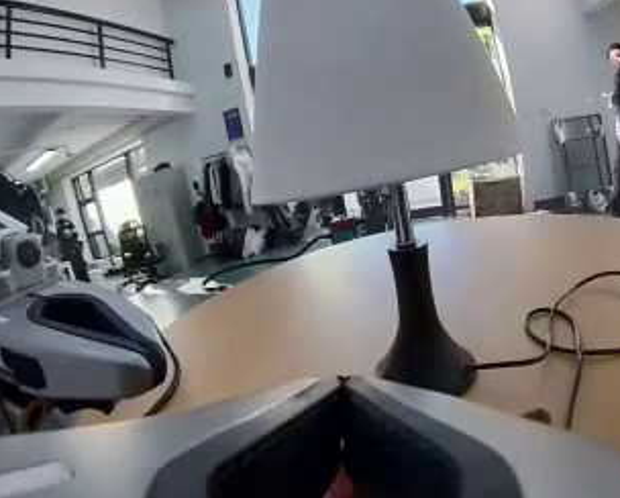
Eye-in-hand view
What is the distance between the camera and pixel 135,170, in centimeters?
About 522 centimeters
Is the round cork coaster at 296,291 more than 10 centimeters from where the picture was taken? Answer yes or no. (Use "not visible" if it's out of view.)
not visible
depth of pixel 92,60
In centimeters, please.
About 316 centimeters
